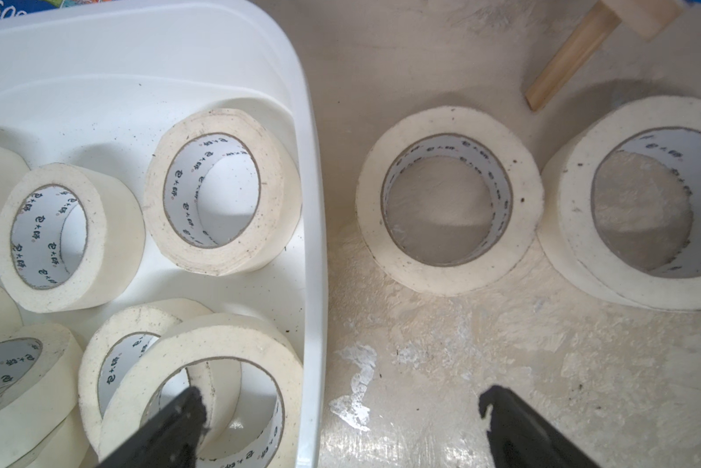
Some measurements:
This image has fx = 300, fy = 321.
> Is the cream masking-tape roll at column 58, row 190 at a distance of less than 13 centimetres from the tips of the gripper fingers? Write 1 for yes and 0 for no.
0
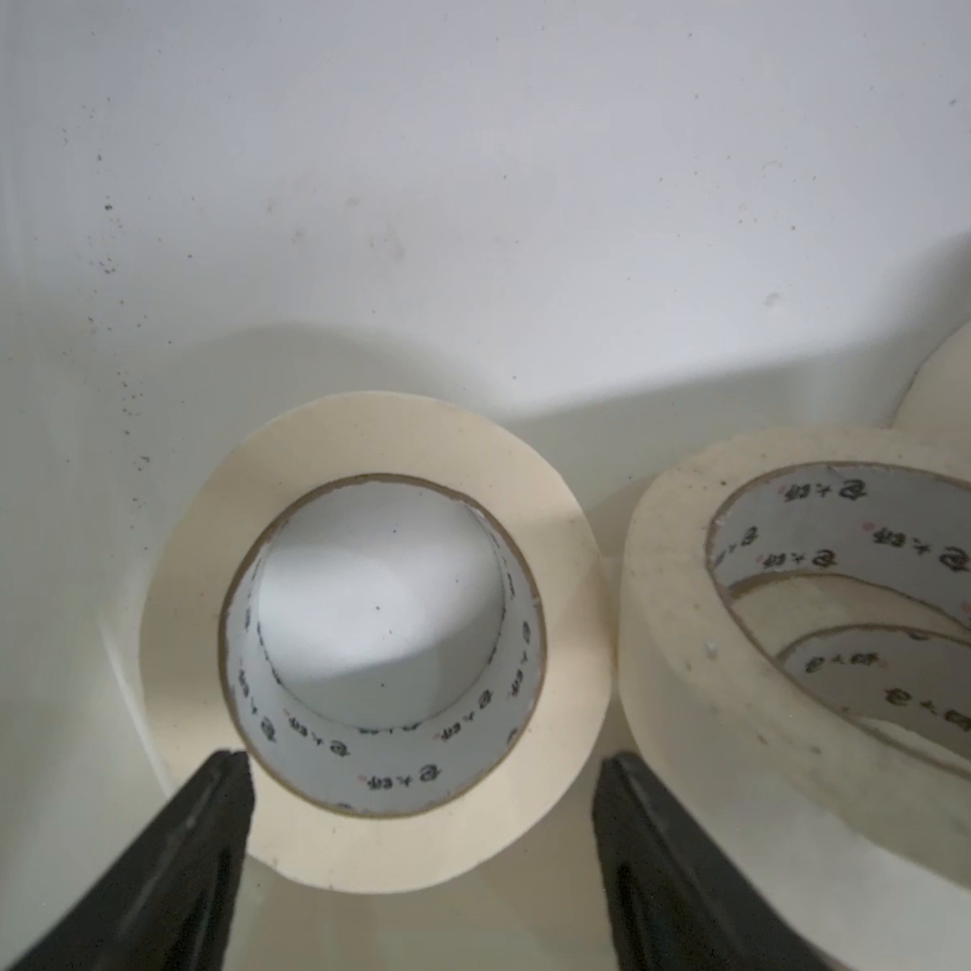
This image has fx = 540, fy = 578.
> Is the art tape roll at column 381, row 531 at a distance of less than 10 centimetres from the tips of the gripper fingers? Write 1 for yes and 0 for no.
1
